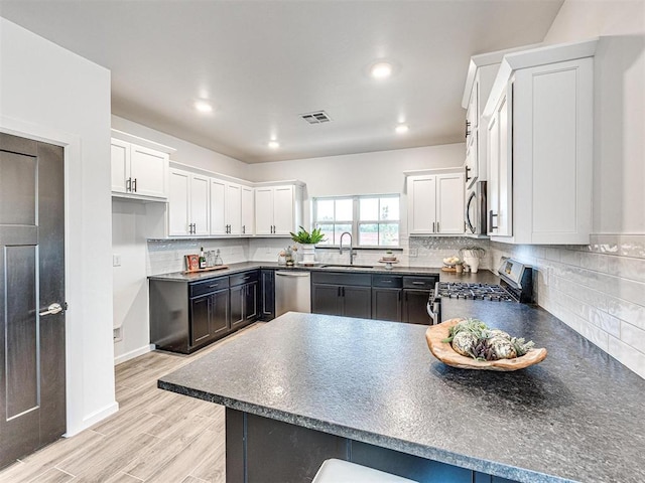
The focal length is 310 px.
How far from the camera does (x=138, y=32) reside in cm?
207

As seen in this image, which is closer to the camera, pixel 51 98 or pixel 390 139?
pixel 51 98

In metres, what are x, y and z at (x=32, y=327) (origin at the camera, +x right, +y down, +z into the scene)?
(-1.90, 0.57, 2.06)

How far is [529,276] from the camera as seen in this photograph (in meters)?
2.23

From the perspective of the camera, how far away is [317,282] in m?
4.63

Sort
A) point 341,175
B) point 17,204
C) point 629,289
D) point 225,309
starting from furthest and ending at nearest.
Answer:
point 341,175 > point 225,309 > point 17,204 > point 629,289

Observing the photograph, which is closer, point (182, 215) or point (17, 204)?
point (17, 204)

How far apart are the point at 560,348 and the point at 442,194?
3.23 m

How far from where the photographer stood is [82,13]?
74.5 inches

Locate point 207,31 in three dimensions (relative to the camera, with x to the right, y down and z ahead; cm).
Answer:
(-76, -138, 206)

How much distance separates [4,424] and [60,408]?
12.1 inches

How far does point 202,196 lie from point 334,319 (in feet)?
10.4

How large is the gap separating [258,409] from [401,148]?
4.62 m

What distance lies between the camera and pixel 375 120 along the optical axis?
3656mm

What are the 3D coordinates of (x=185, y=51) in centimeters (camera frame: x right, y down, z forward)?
(-99, -138, 228)

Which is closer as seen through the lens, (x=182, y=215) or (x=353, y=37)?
(x=353, y=37)

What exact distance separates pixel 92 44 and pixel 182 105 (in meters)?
1.04

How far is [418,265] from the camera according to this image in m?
4.77

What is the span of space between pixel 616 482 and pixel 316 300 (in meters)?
4.10

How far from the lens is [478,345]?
108 centimetres

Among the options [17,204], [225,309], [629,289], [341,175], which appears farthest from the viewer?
[341,175]

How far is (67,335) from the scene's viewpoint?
225 cm

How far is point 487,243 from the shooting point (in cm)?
440
